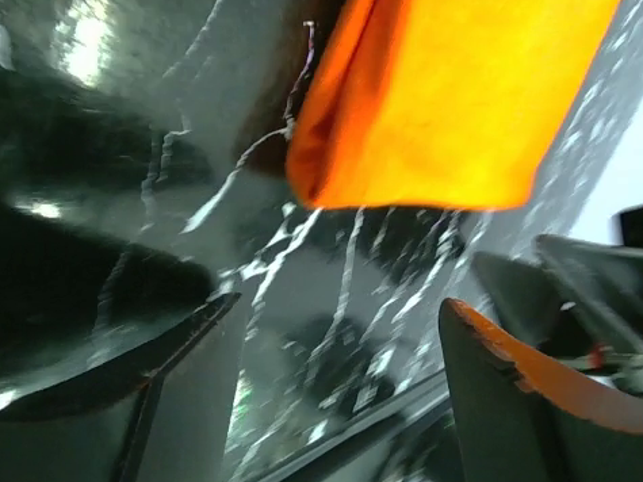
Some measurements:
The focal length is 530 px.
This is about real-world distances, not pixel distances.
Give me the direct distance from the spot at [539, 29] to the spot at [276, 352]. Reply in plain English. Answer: That's roughly 16.6 centimeters.
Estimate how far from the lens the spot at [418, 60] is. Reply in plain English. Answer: Close to 15.3 centimeters.
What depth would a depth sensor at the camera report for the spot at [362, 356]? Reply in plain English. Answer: About 26.9 centimeters.
